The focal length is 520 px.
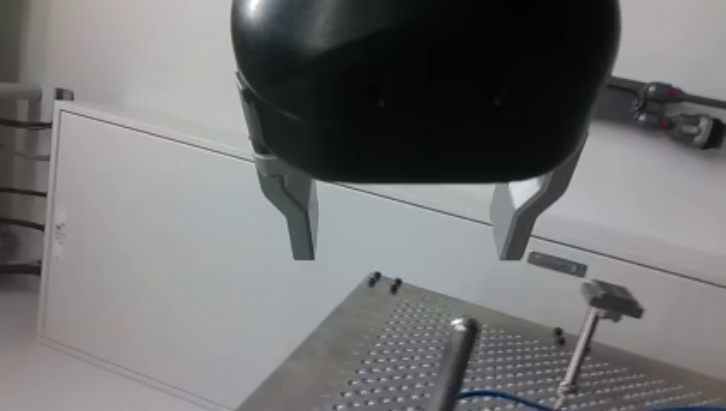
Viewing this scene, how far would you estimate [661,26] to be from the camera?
1224 mm

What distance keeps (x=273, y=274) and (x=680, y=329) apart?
0.909 m

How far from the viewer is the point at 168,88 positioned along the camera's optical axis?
153.1 cm

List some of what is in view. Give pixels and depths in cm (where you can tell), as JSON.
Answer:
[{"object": "cable", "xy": [488, 394]}, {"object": "plain upright post", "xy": [459, 341], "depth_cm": 20.1}, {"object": "flat-topped post", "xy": [600, 303], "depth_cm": 45.5}]

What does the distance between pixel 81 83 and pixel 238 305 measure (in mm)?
873

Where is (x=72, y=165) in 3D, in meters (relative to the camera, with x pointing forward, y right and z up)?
(1.370, -0.777, 0.148)

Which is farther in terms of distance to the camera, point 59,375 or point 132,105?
point 132,105

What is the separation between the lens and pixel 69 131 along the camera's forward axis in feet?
4.429

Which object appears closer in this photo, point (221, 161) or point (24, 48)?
point (221, 161)

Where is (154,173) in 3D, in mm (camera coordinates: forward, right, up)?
(1307, -536, 120)

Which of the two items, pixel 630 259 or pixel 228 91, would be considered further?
pixel 228 91

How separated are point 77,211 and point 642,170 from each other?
1.455 metres

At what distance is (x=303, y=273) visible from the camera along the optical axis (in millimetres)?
1256

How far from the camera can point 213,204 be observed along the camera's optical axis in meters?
1.282

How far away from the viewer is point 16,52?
1600 millimetres

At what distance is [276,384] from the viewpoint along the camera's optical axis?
1.345 ft

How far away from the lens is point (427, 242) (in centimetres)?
117.1

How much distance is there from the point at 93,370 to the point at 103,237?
1.226ft
